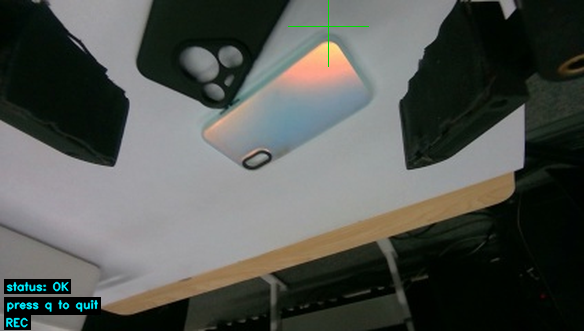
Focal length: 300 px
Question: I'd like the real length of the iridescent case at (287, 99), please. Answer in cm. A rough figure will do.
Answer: 15

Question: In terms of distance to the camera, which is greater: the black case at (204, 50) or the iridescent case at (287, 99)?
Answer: iridescent case

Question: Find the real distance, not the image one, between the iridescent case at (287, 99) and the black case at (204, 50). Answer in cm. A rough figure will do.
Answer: 8

